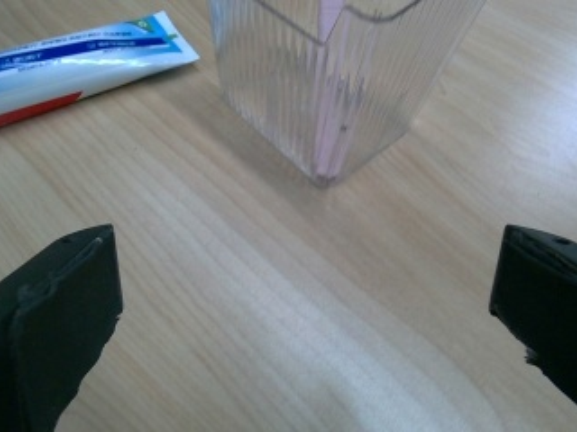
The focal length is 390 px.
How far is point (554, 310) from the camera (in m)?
0.067
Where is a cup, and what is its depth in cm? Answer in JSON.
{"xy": [330, 81], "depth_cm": 16.0}
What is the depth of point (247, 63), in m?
0.201
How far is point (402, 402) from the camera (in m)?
0.166
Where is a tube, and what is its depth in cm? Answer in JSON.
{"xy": [24, 81], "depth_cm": 21.9}
